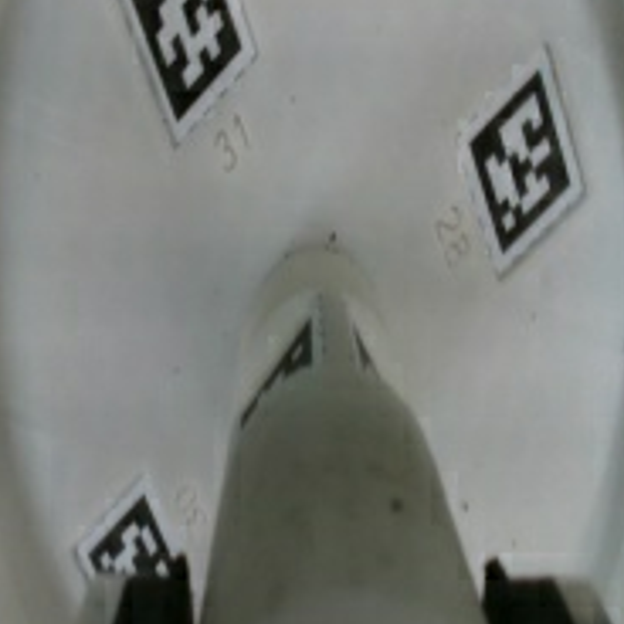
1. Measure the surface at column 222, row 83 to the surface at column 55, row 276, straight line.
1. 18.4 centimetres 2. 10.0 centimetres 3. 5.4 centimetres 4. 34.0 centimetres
3
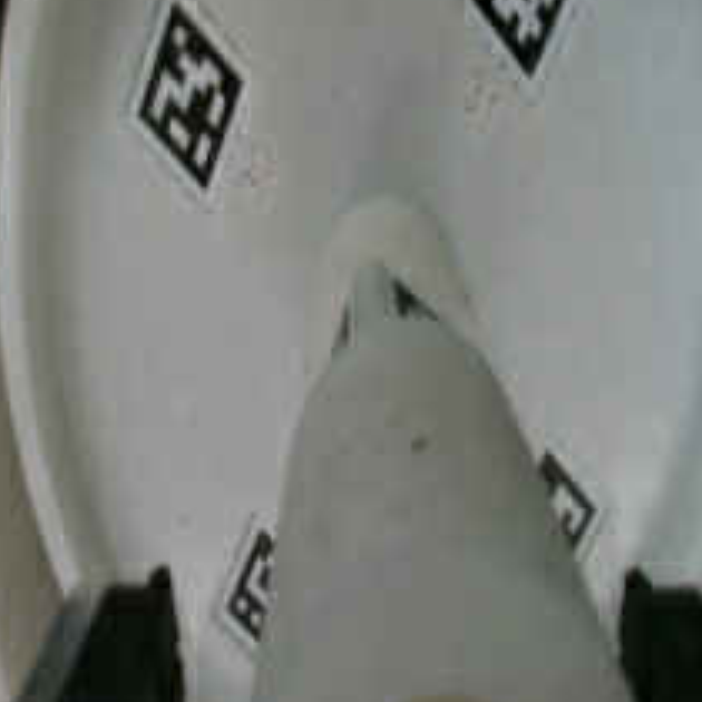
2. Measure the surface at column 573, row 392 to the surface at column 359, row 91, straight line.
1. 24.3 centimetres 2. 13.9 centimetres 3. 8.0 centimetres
3
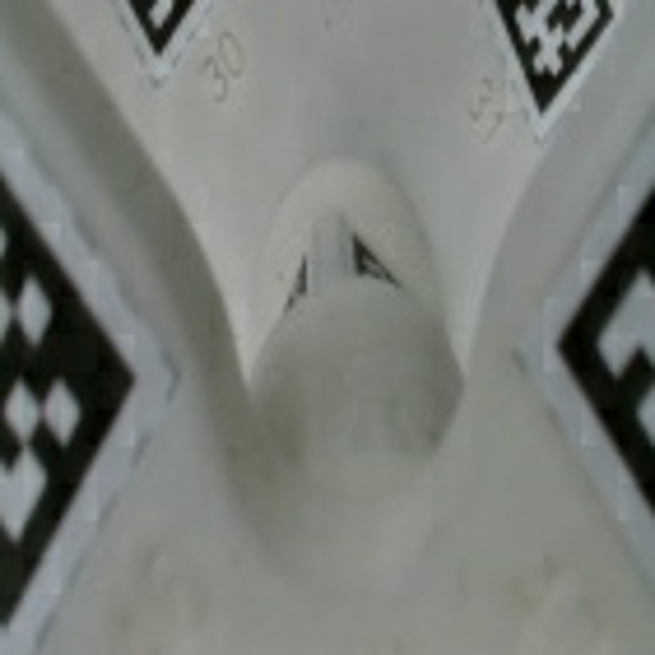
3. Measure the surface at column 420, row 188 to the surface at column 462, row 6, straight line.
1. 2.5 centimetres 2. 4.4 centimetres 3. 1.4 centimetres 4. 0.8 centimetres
1
